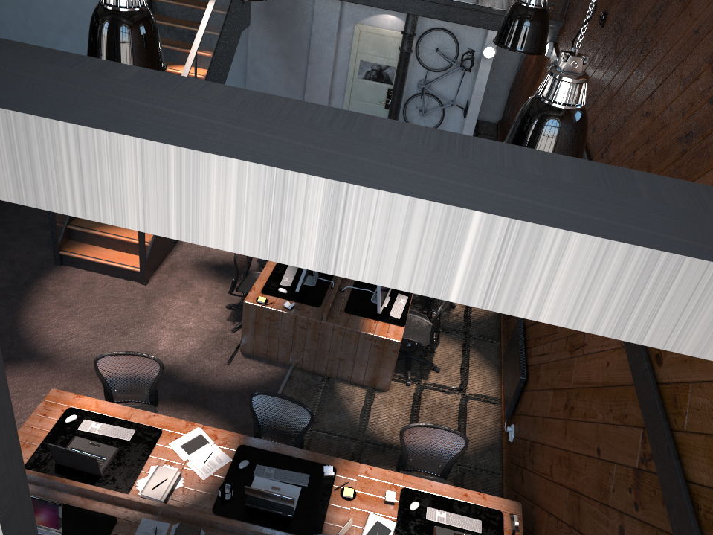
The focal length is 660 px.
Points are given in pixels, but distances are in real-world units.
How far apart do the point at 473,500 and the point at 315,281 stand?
304 centimetres

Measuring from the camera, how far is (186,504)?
16.4 feet

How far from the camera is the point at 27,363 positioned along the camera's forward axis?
6880 mm

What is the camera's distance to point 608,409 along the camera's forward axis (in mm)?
4288

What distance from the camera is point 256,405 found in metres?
5.69

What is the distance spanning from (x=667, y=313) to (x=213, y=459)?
540cm

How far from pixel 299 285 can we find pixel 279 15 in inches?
250

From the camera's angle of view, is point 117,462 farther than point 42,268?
No

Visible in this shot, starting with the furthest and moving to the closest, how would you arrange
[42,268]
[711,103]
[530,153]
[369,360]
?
[42,268], [369,360], [711,103], [530,153]

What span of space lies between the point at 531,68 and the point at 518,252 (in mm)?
12104

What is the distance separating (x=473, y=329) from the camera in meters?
8.49

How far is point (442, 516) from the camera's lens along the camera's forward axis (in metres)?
5.23

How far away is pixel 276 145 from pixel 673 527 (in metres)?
3.29

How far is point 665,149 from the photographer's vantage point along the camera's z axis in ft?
14.1

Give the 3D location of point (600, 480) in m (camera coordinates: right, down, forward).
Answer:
(1.53, 1.34, 4.16)

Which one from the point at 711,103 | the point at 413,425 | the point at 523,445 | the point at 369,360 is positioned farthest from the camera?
the point at 369,360

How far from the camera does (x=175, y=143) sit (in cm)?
35

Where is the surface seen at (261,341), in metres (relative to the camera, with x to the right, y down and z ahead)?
(-1.06, 0.83, 7.34)

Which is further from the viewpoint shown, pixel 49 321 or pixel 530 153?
pixel 49 321

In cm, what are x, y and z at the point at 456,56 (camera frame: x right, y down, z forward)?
(168, -353, 1099)

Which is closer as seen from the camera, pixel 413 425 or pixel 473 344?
pixel 413 425

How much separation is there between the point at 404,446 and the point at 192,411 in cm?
231

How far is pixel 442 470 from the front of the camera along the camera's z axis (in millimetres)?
5840
